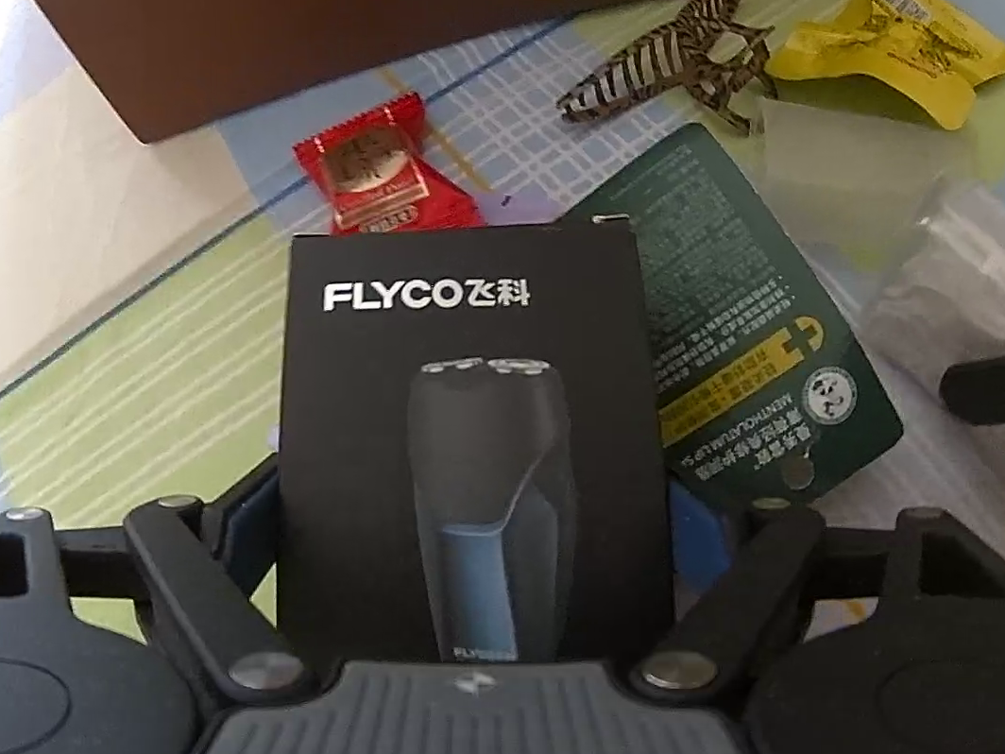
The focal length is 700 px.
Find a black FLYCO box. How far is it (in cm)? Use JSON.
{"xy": [475, 486], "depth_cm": 12.9}
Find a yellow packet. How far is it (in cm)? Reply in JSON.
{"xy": [900, 33], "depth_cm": 22.2}
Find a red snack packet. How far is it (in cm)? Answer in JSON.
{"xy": [375, 179], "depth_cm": 22.6}
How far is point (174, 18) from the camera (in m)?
0.232
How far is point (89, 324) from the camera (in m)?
0.250
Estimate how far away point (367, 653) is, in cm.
11.7
